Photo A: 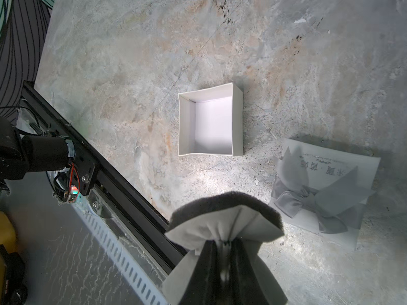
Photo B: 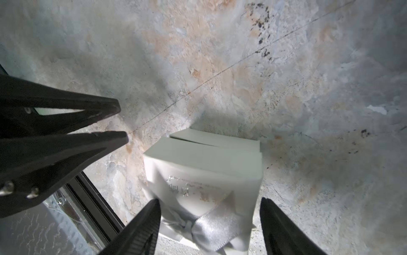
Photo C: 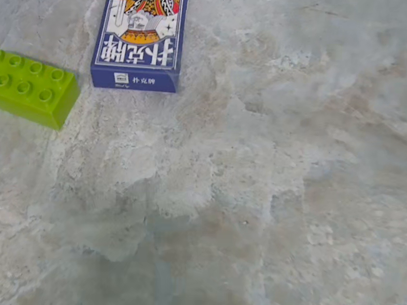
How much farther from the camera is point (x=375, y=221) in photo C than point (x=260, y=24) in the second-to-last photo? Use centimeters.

9.4

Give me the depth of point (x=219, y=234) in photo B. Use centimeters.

8.9

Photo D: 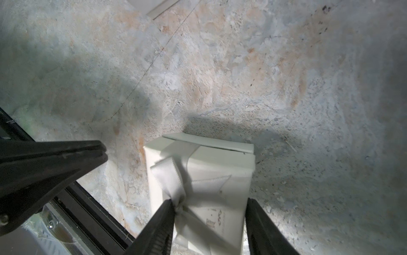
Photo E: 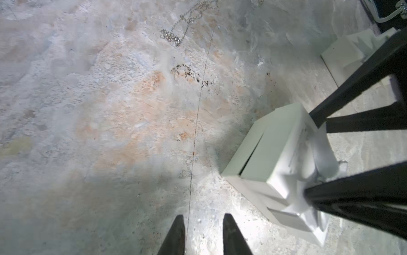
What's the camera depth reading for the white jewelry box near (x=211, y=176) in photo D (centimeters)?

8.6

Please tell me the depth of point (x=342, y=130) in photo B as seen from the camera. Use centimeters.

10.8

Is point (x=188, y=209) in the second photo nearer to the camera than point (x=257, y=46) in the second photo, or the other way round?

point (x=188, y=209) in the second photo

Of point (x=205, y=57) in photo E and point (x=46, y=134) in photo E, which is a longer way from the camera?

point (x=205, y=57) in photo E

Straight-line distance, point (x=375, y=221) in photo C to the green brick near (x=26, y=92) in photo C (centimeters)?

22.4

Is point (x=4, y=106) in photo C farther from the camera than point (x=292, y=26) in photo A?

Yes.

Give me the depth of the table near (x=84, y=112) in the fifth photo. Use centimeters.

12.9

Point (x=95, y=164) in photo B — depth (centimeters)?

20.4

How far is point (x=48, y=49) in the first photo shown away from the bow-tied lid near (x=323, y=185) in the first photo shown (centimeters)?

64.1

